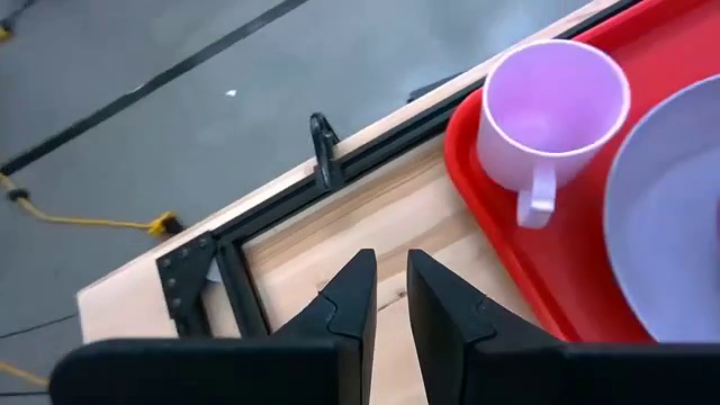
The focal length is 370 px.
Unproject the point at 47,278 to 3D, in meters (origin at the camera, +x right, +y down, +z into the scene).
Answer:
(-1.280, 0.296, 1.466)

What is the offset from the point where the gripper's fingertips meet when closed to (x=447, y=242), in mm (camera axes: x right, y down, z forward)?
(63, 13, 203)

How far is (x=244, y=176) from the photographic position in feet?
4.73

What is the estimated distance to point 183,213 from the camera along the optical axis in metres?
1.45

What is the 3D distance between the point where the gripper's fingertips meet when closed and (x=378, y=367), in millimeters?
212

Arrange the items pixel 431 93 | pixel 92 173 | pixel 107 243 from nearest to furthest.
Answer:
pixel 431 93
pixel 107 243
pixel 92 173

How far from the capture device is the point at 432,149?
344 millimetres

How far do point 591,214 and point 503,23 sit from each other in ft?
4.54

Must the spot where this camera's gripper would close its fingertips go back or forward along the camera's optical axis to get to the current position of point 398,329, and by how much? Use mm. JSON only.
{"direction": "forward", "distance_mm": 188}

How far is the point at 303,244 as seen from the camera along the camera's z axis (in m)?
0.34

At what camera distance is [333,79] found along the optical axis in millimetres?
1505

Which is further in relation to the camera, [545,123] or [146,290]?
[146,290]

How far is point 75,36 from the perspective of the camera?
6.564 feet

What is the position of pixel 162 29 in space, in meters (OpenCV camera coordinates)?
(-1.028, -0.904, 1.855)

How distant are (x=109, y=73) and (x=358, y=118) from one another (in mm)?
1381

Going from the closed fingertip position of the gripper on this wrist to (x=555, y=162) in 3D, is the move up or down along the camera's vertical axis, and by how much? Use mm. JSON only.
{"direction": "up", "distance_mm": 46}

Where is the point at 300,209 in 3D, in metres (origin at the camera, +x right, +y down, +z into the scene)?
(-0.059, 0.004, 0.349)

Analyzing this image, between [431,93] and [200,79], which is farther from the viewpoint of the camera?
[200,79]

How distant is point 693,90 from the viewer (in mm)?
267

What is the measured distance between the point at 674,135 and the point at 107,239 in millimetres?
1753

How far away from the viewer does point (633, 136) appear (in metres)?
0.27

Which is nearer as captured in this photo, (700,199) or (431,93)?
(700,199)

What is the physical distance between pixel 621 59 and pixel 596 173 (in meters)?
0.12

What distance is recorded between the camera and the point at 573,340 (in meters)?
0.26

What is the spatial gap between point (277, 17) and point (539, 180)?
177.8 cm

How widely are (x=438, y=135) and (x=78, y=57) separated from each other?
2368 mm

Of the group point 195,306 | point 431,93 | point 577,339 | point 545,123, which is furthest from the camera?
point 431,93
